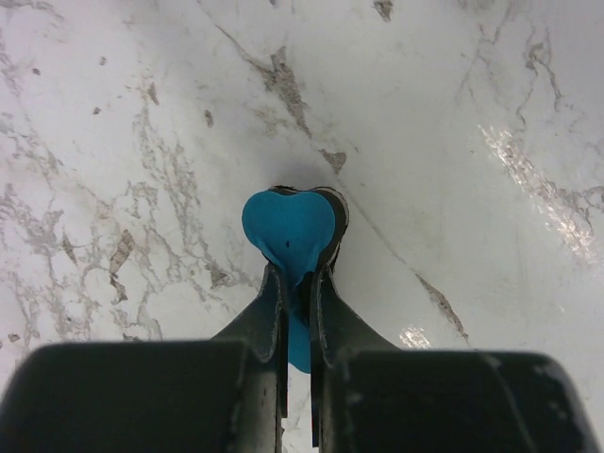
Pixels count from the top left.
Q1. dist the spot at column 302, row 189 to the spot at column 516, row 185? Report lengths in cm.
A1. ~8.5 cm

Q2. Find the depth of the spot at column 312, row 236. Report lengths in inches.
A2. ~5.2 in

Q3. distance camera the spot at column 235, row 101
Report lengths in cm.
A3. ~16.0 cm

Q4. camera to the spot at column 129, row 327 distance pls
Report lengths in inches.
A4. ~8.0 in

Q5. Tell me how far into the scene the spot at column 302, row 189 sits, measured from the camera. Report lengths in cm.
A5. ~16.2 cm

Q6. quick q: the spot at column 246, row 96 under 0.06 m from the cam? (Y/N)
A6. N

